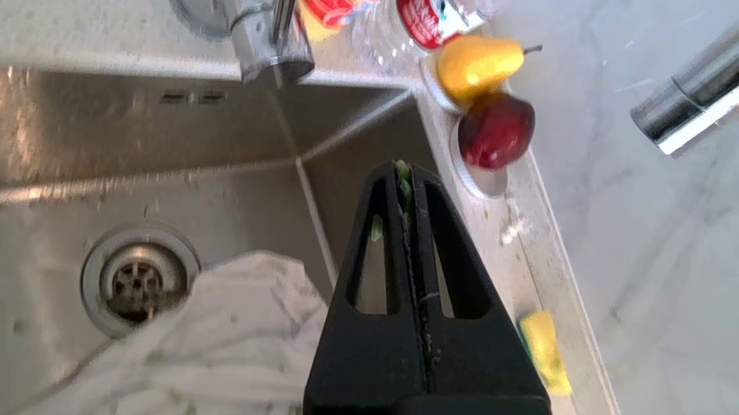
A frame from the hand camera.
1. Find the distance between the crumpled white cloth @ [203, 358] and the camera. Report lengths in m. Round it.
0.48 m
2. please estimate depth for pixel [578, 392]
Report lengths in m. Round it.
0.56 m
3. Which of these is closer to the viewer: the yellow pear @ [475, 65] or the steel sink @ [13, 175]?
the steel sink
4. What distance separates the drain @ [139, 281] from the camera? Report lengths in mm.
481 mm
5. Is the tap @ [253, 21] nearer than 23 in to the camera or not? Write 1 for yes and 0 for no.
1
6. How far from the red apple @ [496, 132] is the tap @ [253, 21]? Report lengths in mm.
309 mm
